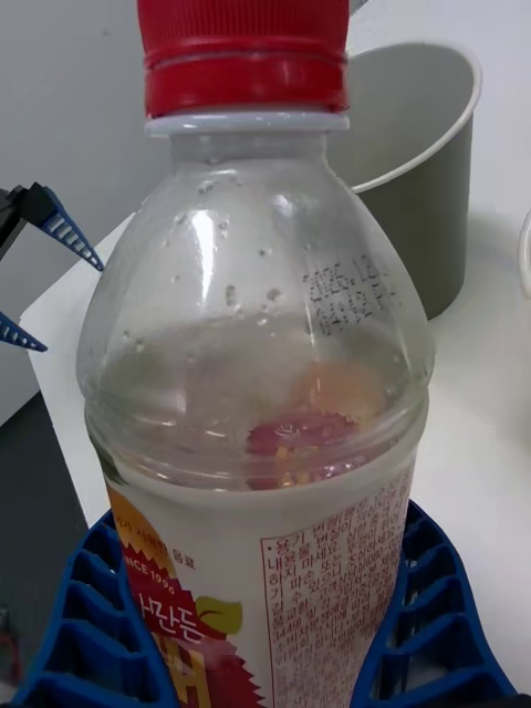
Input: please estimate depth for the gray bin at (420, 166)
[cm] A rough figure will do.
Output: 31 centimetres.
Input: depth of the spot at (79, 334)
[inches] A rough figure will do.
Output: 30 inches.
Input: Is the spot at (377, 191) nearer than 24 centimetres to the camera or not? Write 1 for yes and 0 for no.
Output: 0
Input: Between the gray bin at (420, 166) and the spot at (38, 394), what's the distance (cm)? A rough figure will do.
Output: 197 centimetres.
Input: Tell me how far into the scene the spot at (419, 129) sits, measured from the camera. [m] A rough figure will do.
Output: 0.45 metres.
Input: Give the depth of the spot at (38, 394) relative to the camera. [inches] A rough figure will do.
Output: 75 inches.
